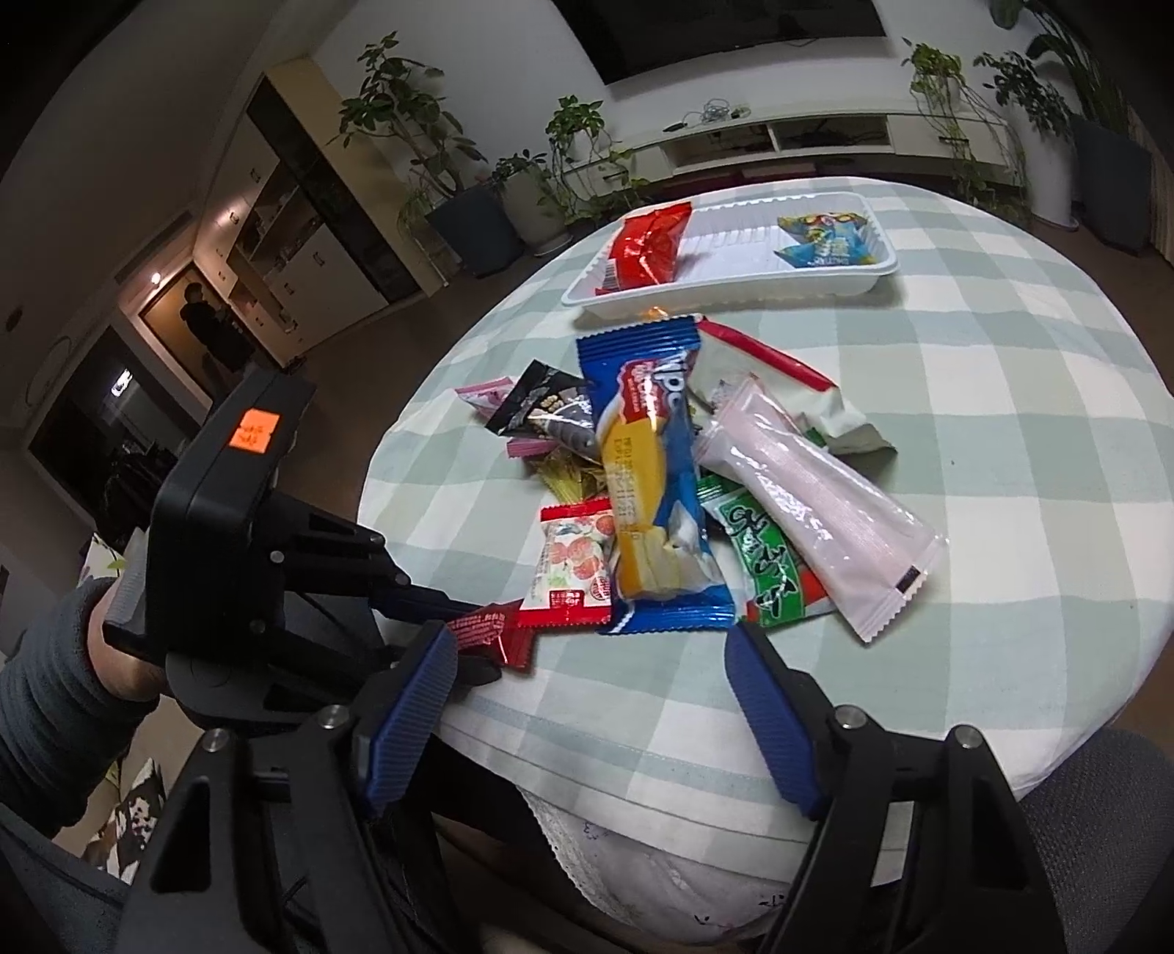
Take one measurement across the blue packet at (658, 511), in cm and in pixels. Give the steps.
Real size ≈ 13.1 cm
Edges: (640, 325), (671, 630)
Size in pixels = √((671 − 640)² + (630 − 325)²) = 307 px
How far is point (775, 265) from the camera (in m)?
0.33
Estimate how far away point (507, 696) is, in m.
0.20
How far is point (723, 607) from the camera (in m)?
0.17
